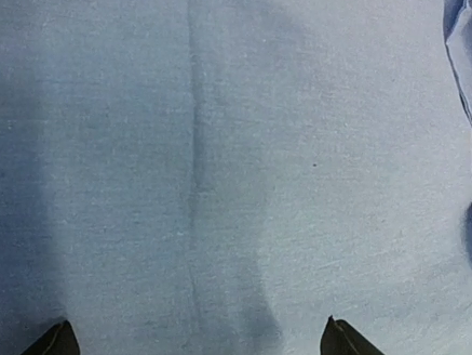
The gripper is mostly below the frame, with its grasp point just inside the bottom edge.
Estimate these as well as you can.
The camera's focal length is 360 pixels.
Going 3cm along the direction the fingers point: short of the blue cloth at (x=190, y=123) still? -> yes
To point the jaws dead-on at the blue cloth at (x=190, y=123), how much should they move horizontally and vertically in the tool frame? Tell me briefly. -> The move is 0.3cm left and 5.0cm up.
